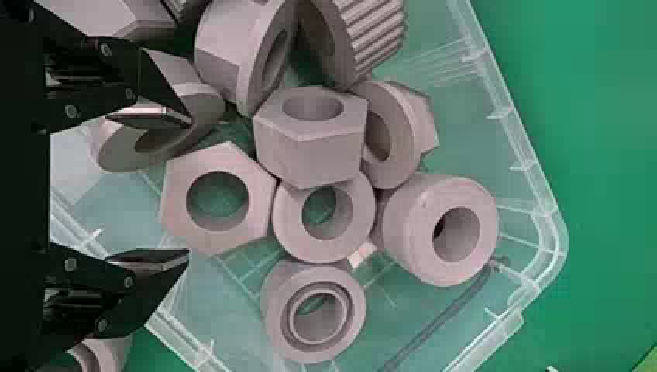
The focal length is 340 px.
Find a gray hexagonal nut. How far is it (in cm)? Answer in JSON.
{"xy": [318, 143], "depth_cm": 23.9}
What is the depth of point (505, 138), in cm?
25.4
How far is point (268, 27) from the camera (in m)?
0.219
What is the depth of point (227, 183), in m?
0.327
